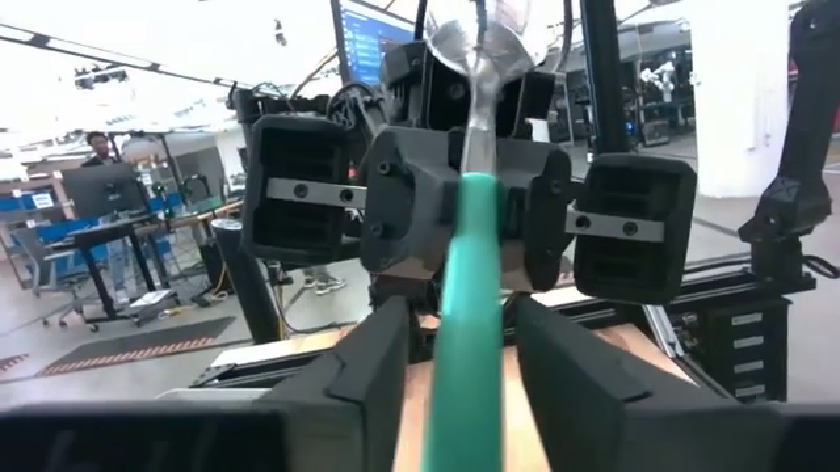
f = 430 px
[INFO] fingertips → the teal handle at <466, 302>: 0.6 in
